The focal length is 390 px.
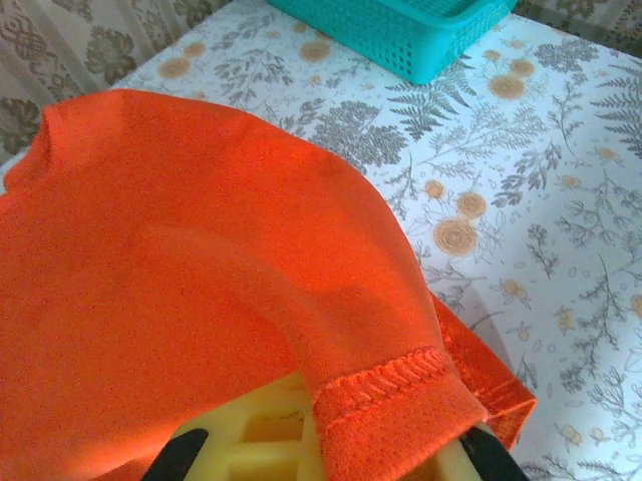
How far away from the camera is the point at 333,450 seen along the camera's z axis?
0.057 metres

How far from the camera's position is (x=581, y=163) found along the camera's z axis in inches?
15.60

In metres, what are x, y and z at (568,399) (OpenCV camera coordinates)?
(0.186, 0.121, 0.295)

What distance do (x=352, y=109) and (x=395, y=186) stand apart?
0.381 ft

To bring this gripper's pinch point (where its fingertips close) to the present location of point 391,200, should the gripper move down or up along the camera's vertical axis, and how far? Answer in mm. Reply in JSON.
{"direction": "up", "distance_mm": 74}

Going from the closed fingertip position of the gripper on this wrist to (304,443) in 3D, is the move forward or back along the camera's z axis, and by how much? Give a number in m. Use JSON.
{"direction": "back", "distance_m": 0.033}

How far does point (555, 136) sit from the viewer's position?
0.415 meters

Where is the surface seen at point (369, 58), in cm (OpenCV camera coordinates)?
(5.6, -22.8, 48.5)

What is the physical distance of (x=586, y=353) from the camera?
1.016ft

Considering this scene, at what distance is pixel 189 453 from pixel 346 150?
0.386 meters

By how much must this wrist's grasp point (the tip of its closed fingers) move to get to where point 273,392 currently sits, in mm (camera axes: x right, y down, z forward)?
(-12, -5, -17)

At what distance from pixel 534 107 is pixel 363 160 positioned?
20.7 centimetres

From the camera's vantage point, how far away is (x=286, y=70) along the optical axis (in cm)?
48.3

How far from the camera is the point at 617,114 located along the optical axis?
425mm

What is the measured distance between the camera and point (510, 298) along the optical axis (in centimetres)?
33.4

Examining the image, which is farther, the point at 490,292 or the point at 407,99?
the point at 407,99

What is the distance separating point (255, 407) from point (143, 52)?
568 millimetres

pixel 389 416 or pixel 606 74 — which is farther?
pixel 606 74

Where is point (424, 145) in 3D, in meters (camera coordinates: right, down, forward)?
(0.107, -0.102, 0.417)

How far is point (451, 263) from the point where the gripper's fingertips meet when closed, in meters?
0.283

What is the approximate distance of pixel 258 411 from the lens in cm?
7.1

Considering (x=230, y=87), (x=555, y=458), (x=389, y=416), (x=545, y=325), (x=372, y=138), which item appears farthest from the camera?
(x=230, y=87)

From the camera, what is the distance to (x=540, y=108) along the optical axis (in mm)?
434

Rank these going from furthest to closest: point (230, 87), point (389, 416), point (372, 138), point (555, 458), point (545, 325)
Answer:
point (230, 87), point (372, 138), point (545, 325), point (555, 458), point (389, 416)

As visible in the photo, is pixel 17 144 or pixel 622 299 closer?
pixel 622 299

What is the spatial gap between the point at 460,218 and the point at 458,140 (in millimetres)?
99

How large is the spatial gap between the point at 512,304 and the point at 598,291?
77 millimetres
